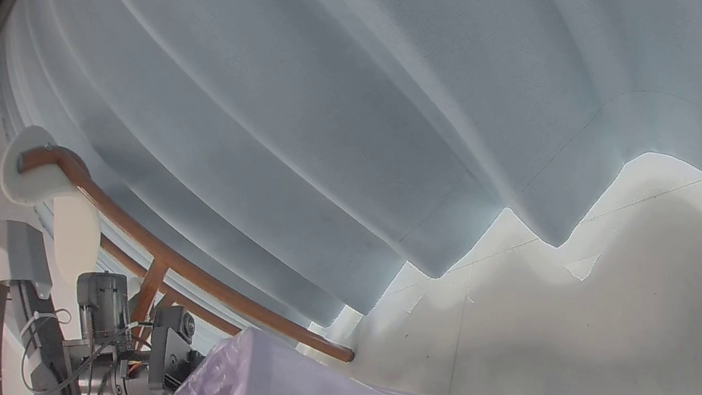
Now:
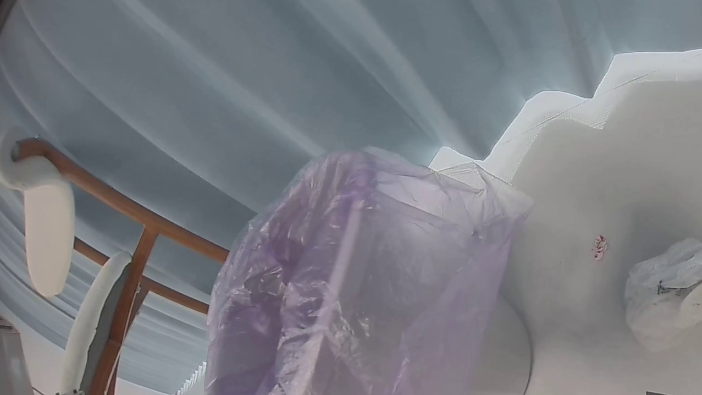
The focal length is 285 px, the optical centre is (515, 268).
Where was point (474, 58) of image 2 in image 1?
[561, 98]
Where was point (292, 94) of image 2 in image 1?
[308, 129]
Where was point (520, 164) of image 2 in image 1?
[607, 258]
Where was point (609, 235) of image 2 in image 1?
out of view
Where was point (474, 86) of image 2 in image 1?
[556, 141]
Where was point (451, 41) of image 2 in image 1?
[529, 71]
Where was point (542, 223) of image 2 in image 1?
[629, 371]
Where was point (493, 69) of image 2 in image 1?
[586, 116]
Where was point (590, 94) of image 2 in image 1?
out of view
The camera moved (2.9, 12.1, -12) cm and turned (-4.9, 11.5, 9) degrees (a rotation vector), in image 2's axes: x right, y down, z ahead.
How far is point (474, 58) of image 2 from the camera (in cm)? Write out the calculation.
Same point in image 1: (561, 98)
Lens distortion: too large to triangulate
Depth by eye ≈ 36.9 cm
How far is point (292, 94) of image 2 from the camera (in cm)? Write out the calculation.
Same point in image 1: (308, 129)
Lens distortion: too large to triangulate
Depth by eye ≈ 30.9 cm
